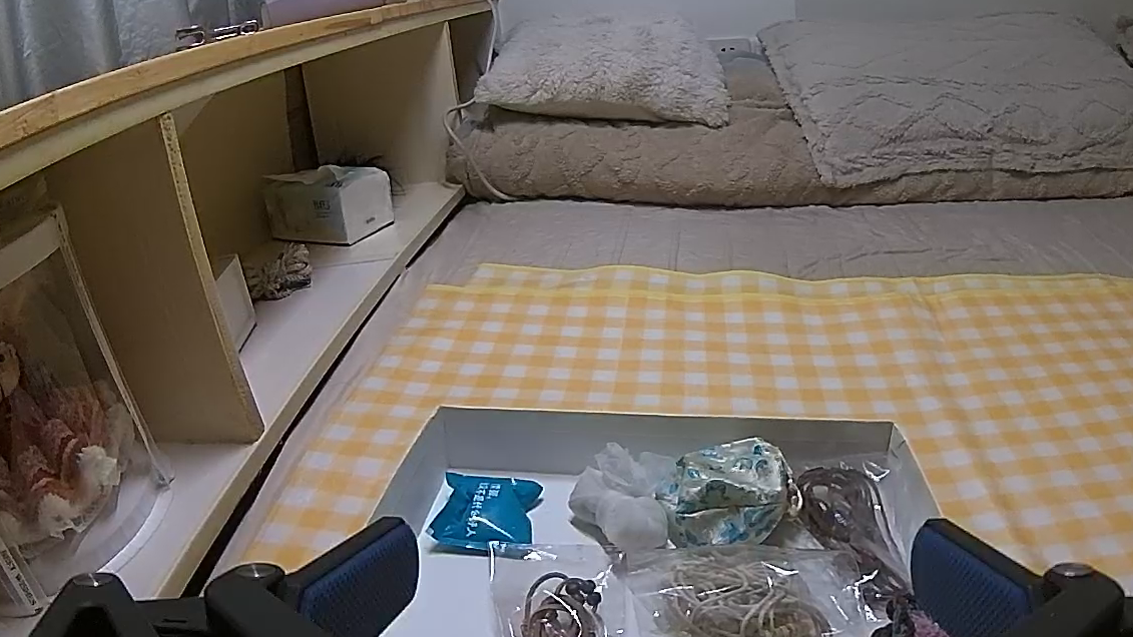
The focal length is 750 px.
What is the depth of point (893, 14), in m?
1.300
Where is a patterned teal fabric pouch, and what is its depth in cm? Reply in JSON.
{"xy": [727, 487], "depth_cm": 42.7}
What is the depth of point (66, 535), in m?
0.355
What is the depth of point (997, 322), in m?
0.714
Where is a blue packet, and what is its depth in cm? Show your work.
Pixel: (482, 507)
Opposite edges: (439, 510), (530, 520)
Size in the image = √((530 - 439)² + (520 - 510)²) = 92 px
Physical size ≈ 5.7 cm
Depth = focal length · physical size / size in the image = 750 · 5.7 / 92 = 46.5 cm
